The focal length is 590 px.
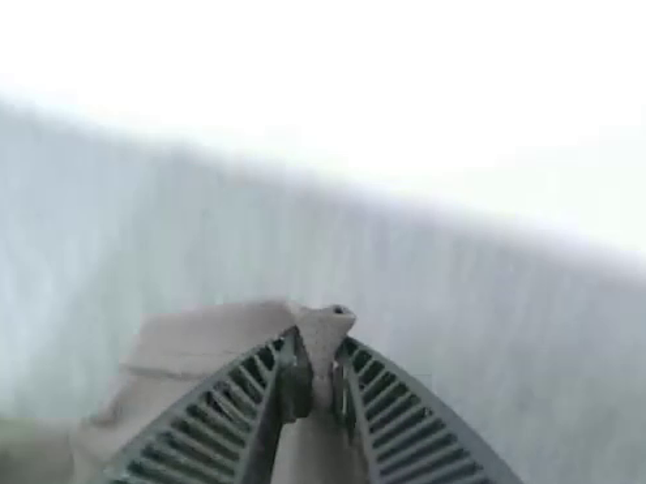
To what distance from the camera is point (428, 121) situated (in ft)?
1.469

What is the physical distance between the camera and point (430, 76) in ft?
1.469

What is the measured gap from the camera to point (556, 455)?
32.6 centimetres

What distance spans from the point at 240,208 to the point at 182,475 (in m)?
0.373

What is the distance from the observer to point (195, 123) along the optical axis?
0.494 meters

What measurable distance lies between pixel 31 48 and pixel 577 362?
49.1 cm

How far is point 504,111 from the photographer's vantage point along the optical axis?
439 mm

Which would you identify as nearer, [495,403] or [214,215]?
[495,403]

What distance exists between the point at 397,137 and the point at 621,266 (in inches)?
7.18

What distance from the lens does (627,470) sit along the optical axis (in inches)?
12.49

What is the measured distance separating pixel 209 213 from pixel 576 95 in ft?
0.936

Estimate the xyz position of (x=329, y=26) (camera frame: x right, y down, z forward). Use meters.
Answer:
(0.005, -0.166, 0.460)

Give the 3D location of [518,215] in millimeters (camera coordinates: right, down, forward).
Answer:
(138, -18, 413)

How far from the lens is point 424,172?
448mm

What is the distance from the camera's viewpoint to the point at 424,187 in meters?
0.442

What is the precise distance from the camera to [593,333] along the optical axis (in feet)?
1.192

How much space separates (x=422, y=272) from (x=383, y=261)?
2.8cm

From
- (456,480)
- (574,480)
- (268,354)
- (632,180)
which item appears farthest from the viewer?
(632,180)

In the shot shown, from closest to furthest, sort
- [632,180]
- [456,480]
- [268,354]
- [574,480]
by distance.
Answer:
[456,480]
[268,354]
[574,480]
[632,180]

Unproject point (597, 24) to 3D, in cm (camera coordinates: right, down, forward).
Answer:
(19.7, -15.6, 42.2)

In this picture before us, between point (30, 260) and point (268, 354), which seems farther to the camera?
point (30, 260)

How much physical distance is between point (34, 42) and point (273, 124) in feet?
0.725

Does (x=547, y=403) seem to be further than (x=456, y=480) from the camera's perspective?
Yes
